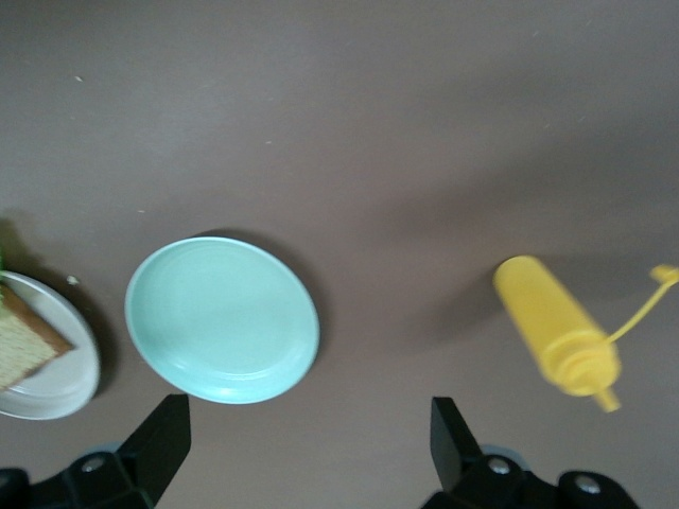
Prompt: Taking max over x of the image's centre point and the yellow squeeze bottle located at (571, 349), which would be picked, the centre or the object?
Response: the object

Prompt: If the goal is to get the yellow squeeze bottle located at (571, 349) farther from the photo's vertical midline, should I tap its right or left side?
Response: left

